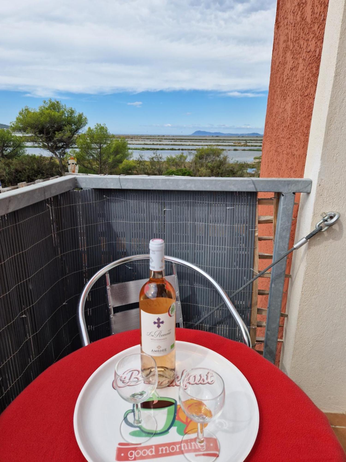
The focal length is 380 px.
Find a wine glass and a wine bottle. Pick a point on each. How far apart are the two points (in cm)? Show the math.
Wine glass: at (136, 394), depth ≈ 68.9 cm
Wine bottle: at (158, 316), depth ≈ 72.2 cm
Offset in the image plane ≈ 14.1 cm
Depth offset = 72.2 - 68.9 = 3.3 cm
Straight-line distance = sqrt(offset in the image plane^2 + depth offset^2) = sqrt(14.1^2 + 3.3^2) = 14.5 cm
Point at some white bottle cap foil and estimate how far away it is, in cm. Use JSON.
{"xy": [156, 254], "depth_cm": 68.4}
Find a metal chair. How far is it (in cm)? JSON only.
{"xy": [135, 297], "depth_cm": 124.5}
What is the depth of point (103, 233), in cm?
143.6
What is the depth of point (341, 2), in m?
1.064
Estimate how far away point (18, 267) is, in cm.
108.9
